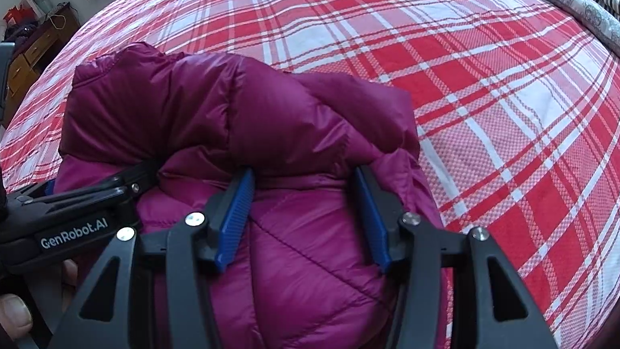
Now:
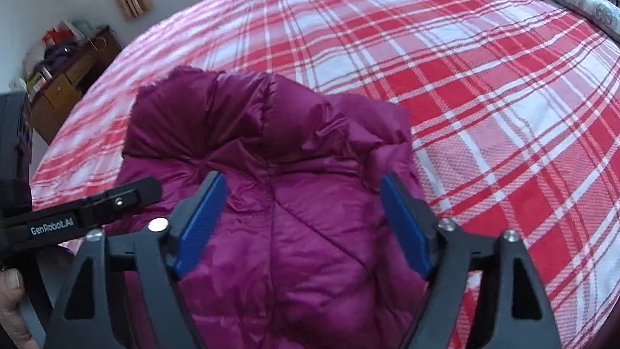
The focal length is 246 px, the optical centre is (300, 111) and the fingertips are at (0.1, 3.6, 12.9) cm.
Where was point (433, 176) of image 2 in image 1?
[442, 173]
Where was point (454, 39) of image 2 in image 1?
[445, 18]
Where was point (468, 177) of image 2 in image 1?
[483, 174]
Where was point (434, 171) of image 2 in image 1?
[443, 166]
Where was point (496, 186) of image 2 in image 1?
[513, 184]
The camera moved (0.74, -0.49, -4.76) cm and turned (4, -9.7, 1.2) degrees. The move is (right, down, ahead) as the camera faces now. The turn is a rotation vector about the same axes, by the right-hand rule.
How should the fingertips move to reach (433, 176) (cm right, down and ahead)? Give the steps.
In image 1: (442, 173)
Lens distortion: large, but it mostly cancels out here
Without the rotation = (442, 173) rotated by (-4, 9.7, -1.2) degrees = (510, 197)
Parallax in x = 510 - 433 = 77 px
Pixels from centre = 510 - 300 = 210 px
Depth = (focal length * move right - pixels from centre * move ahead) / parallax = (246 * 0.74 - 210 * (-4.76)) / 77 = (182.04 - (-999.6)) / 77 = 1181.64 / 77 = 15.3 cm
Right of the camera ~ 9.5 cm
Down from the camera ~ 4.7 cm
Offset = (right, down, depth) - fingertips = (9.5, 4.7, 15.3) - (0.1, 3.6, 12.9) = (9.4, 1.1, 2.4) cm
If I closed now, would that point be between the fingertips? no
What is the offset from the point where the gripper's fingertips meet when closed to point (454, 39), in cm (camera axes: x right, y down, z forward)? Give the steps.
In image 1: (445, 18)
Lens distortion: large, but it mostly cancels out here
Without the rotation = (445, 18) rotated by (-4, 9.7, -1.2) degrees = (501, 23)
Parallax in x = 501 - 454 = 47 px
Pixels from centre = 501 - 300 = 201 px
Depth = (focal length * move right - pixels from centre * move ahead) / parallax = (246 * 0.74 - 201 * (-4.76)) / 47 = (182.04 - (-956.76)) / 47 = 1138.8 / 47 = 24.2 cm
Right of the camera ~ 18.3 cm
Down from the camera ~ -8.5 cm
Offset = (right, down, depth) - fingertips = (18.3, -8.5, 24.2) - (0.1, 3.6, 12.9) = (18.2, -12.1, 11.3) cm
If I closed now, would that point be between the fingertips? no
